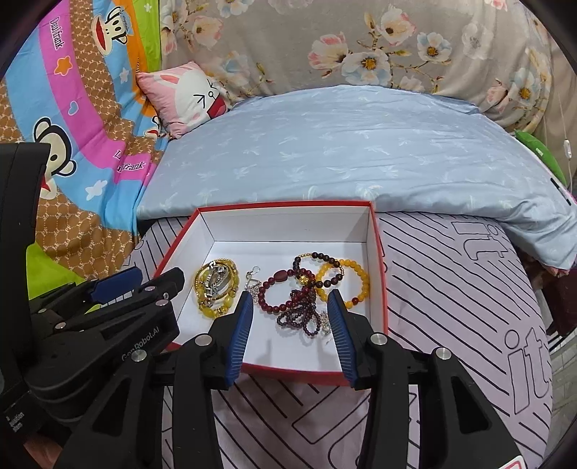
Input: For this image, determine the depth of the spot at (224, 360). Measure in centimeters.
Output: 7
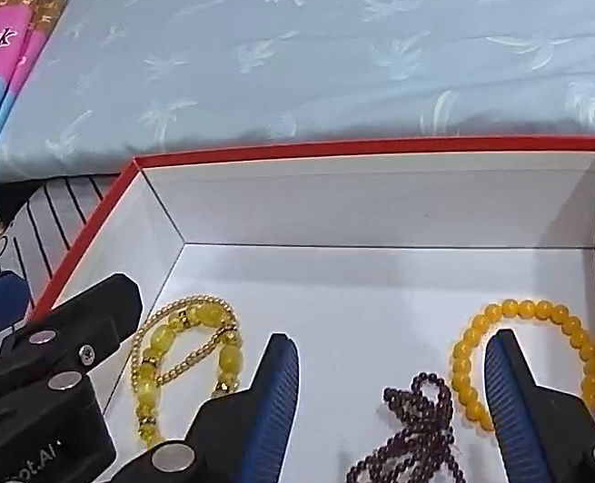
Input: For this image, determine the depth of the spot at (371, 414). Measure in centimeters.
Output: 22
